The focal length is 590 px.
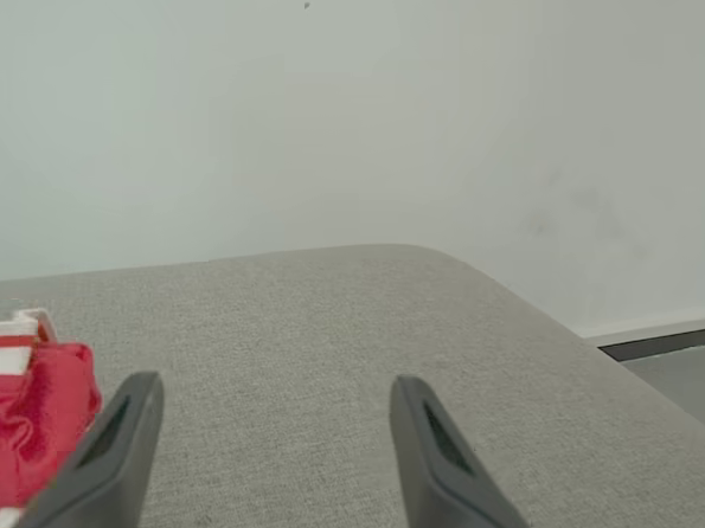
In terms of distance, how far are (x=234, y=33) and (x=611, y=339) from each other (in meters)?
0.735

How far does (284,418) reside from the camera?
28.6 cm

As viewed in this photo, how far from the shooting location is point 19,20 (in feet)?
1.826

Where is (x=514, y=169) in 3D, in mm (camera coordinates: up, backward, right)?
(118, -811, 206)

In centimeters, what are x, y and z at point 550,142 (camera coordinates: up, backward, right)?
(15.2, -81.5, 25.1)

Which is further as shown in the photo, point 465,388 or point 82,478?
point 465,388

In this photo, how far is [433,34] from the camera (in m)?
0.714

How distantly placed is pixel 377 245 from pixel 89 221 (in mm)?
322

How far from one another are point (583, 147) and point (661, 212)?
192 millimetres

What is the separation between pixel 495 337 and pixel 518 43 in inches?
19.01

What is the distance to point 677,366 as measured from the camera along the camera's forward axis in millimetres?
1058

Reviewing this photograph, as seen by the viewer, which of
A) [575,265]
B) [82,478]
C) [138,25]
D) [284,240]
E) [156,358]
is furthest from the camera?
[575,265]

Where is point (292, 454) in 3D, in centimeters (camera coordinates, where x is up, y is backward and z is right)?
(-8.9, -26.4, -2.8)

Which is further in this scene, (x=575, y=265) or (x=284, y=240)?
(x=575, y=265)

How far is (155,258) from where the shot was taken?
0.666 meters

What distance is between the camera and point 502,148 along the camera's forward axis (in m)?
0.793

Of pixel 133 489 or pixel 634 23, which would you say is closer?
pixel 133 489

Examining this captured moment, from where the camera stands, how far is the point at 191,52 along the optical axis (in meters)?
0.622

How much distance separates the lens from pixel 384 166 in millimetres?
741

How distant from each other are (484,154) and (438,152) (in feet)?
0.210

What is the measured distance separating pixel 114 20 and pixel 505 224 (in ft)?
1.759

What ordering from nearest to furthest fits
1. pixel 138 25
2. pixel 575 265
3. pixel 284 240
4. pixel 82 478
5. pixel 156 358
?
pixel 82 478, pixel 156 358, pixel 138 25, pixel 284 240, pixel 575 265

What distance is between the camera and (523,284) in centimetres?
88.2
